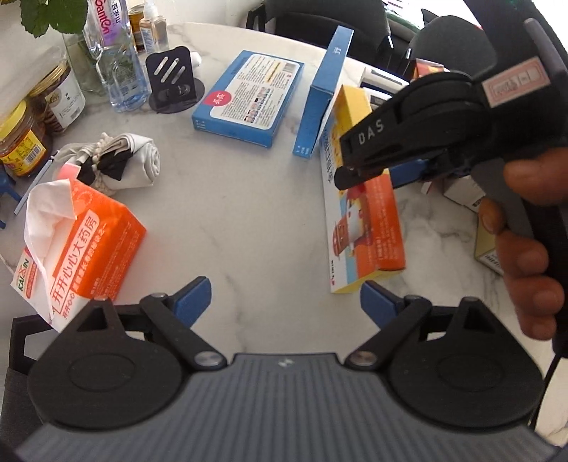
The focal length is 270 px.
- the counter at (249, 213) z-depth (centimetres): 27.2
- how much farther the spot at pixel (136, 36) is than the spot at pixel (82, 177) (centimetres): 13.5
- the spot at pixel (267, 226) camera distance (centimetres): 26.8
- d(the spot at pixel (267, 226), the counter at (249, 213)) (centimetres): 2.3
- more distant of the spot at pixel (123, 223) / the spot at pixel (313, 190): spot at pixel (313, 190)
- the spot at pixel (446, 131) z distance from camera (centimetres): 9.5
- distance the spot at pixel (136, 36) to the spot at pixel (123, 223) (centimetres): 38.3
